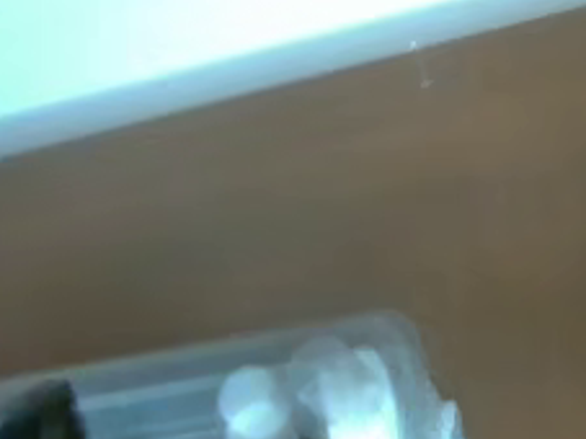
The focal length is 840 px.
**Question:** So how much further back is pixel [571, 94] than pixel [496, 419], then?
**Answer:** Roughly 113 mm.

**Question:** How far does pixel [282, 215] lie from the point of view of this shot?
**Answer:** Roughly 643 mm.

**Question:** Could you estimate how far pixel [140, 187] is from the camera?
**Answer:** Roughly 733 mm.

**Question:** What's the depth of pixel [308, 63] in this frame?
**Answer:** Roughly 731 mm.

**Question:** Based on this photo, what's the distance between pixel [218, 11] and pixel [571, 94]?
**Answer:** Roughly 308 mm.

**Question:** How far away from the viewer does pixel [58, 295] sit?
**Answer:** Roughly 698 mm.

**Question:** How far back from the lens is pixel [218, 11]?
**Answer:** Roughly 722 mm.

